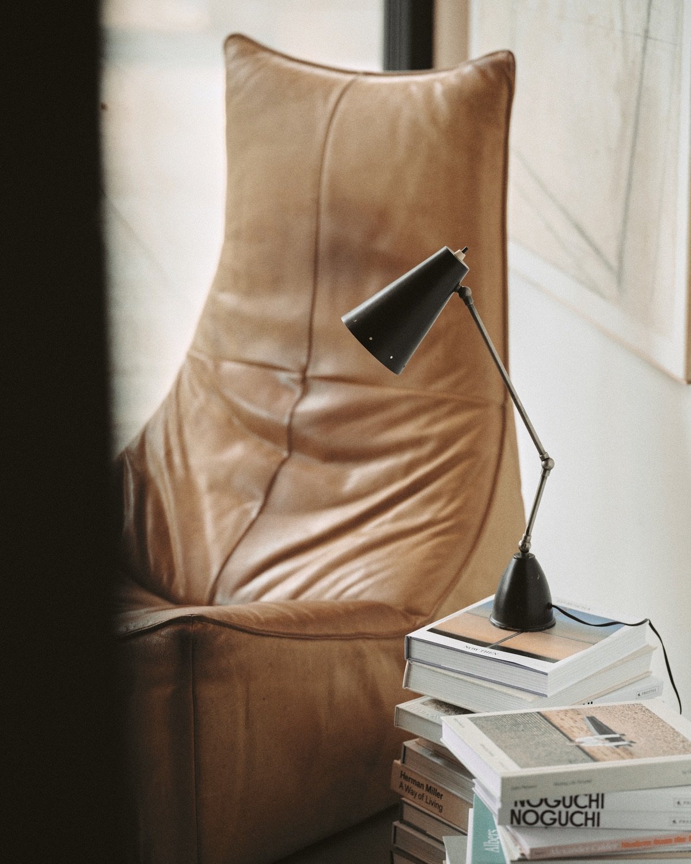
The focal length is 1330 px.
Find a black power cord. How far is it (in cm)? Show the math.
Location: (630, 625)
Opposite edges: (552, 603), (680, 698)
Apparent size = sqrt((680 - 552)^2 + (698 - 603)^2) = 159 px
Physical size ≈ 19.9 cm
Depth = focal length * physical size / apparent size = 1330 * 19.9 / 159 = 166.5 cm
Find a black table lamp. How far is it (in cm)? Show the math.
Location: (397, 347)
Opposite edges: (404, 275), (544, 627)
Apparent size = sqrt((544 - 404)^2 + (627 - 275)^2) = 379 px
Physical size ≈ 47.1 cm
Depth = focal length * physical size / apparent size = 1330 * 47.1 / 379 = 165.3 cm
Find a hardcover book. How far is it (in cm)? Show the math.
Location: (515, 700)
Opposite edges: (406, 687), (660, 682)
Apparent size = sqrt((660 - 406)^2 + (687 - 682)^2) = 254 px
Physical size ≈ 31.3 cm
Depth = focal length * physical size / apparent size = 1330 * 31.3 / 254 = 163.9 cm
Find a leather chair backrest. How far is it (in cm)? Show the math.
Location: (297, 376)
Opposite edges: (276, 597), (397, 74)
Apparent size = sqrt((397 - 276)^2 + (597 - 74)^2) = 537 px
Physical size ≈ 89.8 cm
Depth = focal length * physical size / apparent size = 1330 * 89.8 / 537 = 222.4 cm
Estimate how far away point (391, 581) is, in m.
1.955
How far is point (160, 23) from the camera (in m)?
2.746
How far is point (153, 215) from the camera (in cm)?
286.2
